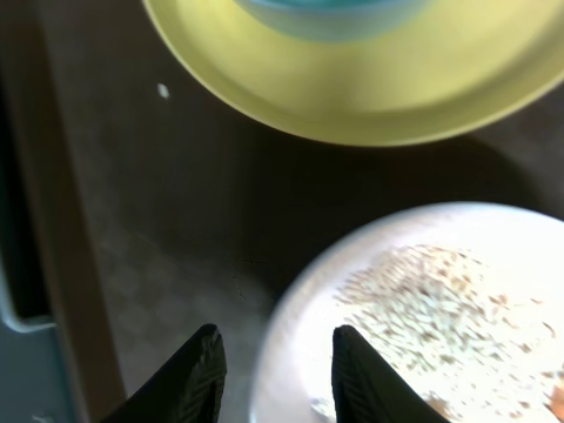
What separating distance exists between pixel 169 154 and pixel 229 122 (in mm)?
29

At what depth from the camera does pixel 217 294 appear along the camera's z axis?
0.156m

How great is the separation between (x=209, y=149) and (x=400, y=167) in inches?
3.00

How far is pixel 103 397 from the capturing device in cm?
16.0

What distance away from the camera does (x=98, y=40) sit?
0.163 metres

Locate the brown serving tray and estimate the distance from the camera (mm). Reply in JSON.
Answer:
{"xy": [53, 212], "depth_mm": 162}

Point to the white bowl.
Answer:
(299, 306)

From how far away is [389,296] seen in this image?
13.4 centimetres

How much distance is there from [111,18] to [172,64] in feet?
0.116

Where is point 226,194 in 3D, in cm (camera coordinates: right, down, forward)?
(-2.3, -0.7, 15.6)

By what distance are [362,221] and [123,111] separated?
0.110 metres

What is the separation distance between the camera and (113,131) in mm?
162

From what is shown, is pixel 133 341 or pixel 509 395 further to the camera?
pixel 133 341

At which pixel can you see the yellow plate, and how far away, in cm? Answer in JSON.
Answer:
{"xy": [387, 82], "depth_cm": 14.4}

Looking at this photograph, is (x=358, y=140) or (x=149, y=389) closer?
(x=149, y=389)

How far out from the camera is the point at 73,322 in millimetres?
159

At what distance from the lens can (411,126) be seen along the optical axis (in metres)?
0.137

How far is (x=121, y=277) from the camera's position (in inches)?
6.34

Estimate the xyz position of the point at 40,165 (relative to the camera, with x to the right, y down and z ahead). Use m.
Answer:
(-0.104, -0.020, 0.161)
